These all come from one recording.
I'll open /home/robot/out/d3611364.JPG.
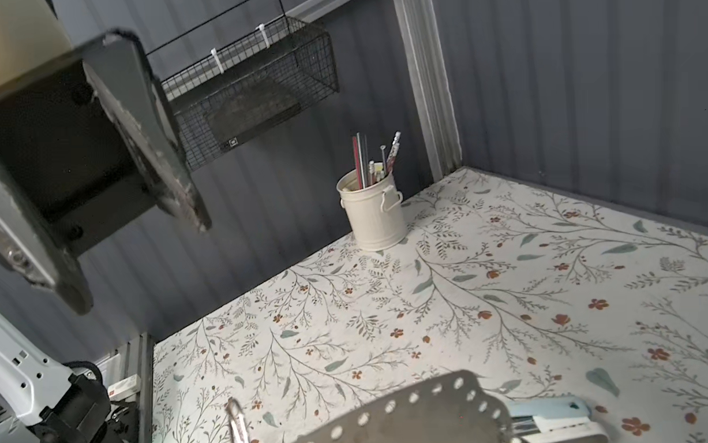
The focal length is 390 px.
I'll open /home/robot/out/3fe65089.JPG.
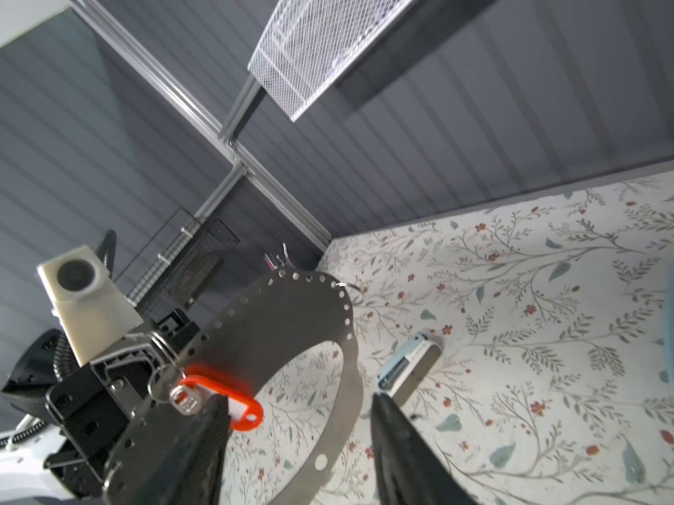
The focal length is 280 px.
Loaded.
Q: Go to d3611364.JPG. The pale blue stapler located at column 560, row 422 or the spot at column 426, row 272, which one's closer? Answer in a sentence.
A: The pale blue stapler located at column 560, row 422 is closer to the camera.
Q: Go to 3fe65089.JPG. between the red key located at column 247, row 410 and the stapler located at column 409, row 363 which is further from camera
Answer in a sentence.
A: The stapler is deeper.
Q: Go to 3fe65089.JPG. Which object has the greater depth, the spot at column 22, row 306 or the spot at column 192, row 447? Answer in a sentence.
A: I'd go with the spot at column 22, row 306.
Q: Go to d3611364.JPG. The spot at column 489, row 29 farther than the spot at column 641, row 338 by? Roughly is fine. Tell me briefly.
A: 27 centimeters more distance.
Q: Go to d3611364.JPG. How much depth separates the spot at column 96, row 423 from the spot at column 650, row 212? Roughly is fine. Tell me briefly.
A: Looks like 24 centimeters.
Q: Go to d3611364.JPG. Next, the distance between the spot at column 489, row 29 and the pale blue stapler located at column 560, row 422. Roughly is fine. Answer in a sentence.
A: They're about 56 centimeters apart.
